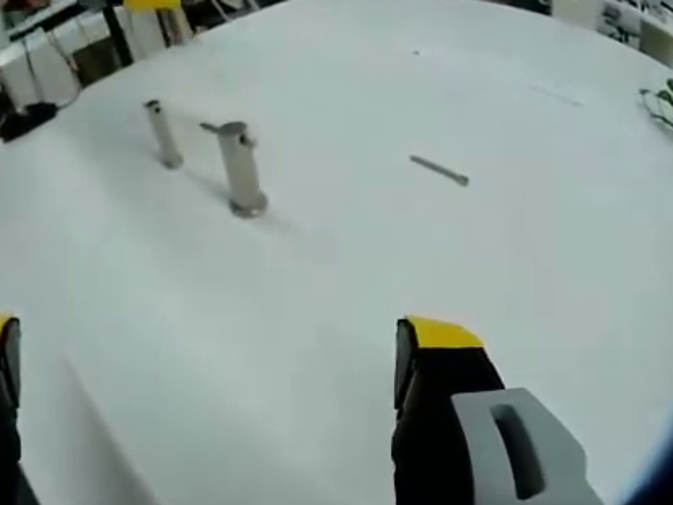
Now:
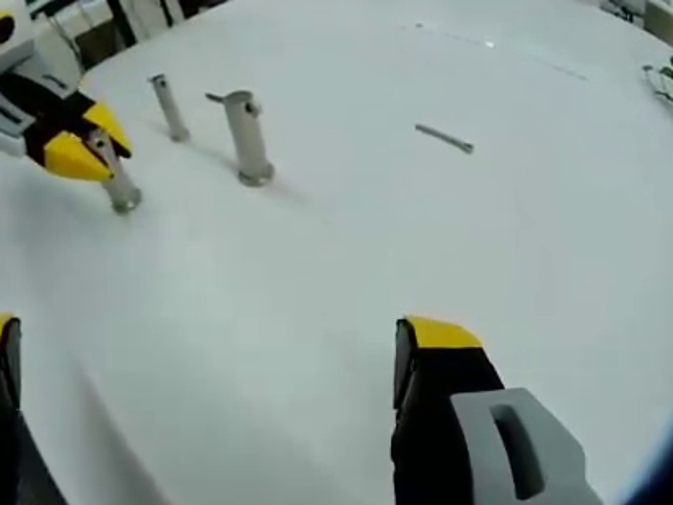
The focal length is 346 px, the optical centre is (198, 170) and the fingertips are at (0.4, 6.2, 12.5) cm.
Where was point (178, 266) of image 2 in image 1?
[168, 293]
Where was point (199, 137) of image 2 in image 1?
[192, 164]
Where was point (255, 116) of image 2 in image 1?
[249, 148]
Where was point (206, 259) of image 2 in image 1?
[196, 289]
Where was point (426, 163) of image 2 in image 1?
[420, 194]
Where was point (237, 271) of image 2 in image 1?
[227, 302]
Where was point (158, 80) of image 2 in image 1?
[153, 106]
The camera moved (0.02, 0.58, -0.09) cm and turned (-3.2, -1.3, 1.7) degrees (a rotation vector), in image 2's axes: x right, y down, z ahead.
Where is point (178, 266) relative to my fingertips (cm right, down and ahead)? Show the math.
In image 1: (168, 293)
Lens distortion: small
With the camera's turn undone = (168, 293) rotated by (3.2, 1.3, -1.7) degrees = (180, 272)
Disparity in y = 272 - 266 = 6 px, too small to triangulate
Estimated depth ~ 20.6 cm
Right of the camera ~ -1.2 cm
Down from the camera ~ 5.9 cm
Offset = (right, down, depth) - fingertips = (-1.2, 5.9, 20.6) - (0.4, 6.2, 12.5) = (-1.6, -0.3, 8.1) cm
Between the fingers? no
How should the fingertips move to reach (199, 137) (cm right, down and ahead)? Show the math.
In image 1: (192, 164)
Lens distortion: small
With the camera's turn undone = (192, 164) rotated by (3.2, 1.3, -1.7) degrees = (199, 145)
Disparity in y = 145 - 137 = 8 px, too small to triangulate
Estimated depth ~ 31.6 cm
Right of the camera = (x - centre x) * depth / focal length = (199 - 198) * 31.6 / 346 = 0.1 cm
Down from the camera = (y - centre y) * depth / focal length = (137 - 170) * 31.6 / 346 = -3.0 cm
Offset = (right, down, depth) - fingertips = (0.1, -3.0, 31.6) - (0.4, 6.2, 12.5) = (-0.3, -9.2, 19.1) cm
Between the fingers? no
